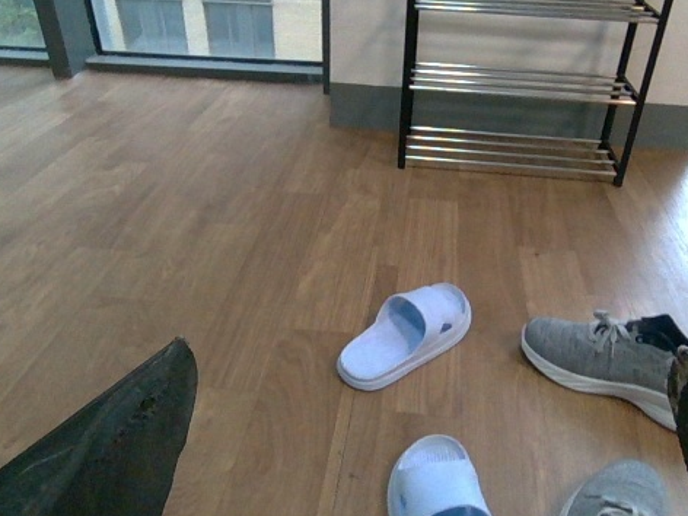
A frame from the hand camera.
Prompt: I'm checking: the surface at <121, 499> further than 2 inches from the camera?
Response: yes

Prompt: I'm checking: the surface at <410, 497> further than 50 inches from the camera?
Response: no

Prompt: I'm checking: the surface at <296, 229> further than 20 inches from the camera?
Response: yes

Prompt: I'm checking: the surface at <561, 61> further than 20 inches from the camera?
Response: yes

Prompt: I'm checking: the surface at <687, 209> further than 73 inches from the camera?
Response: no

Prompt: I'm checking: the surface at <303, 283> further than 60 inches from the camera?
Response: no

